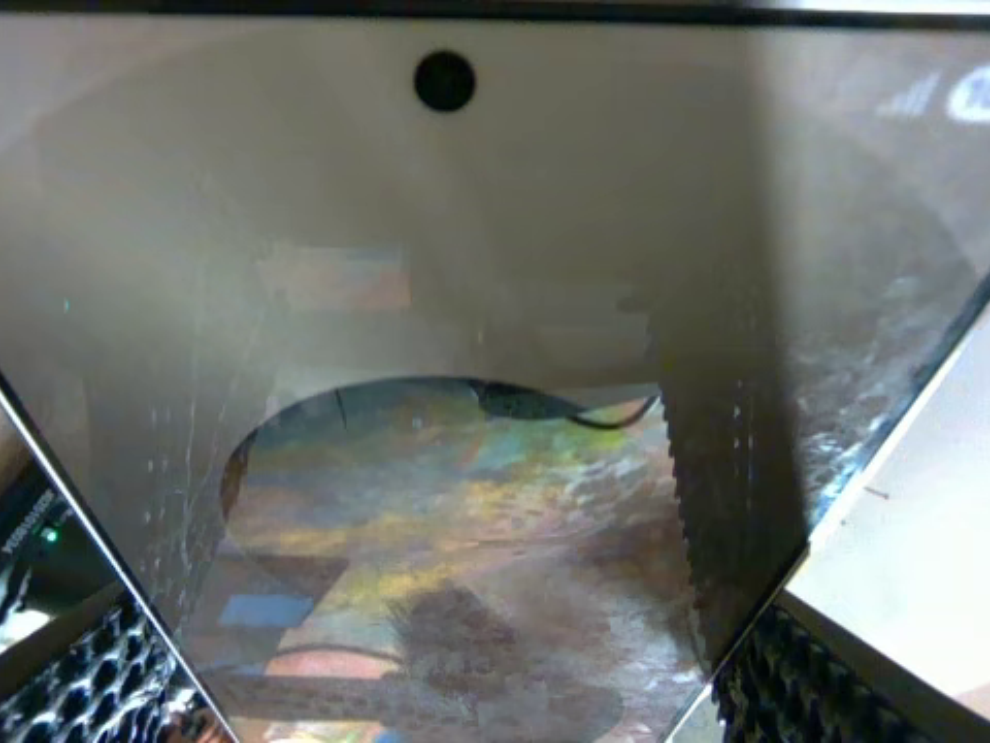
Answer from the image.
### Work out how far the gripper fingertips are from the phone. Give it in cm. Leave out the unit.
5.6

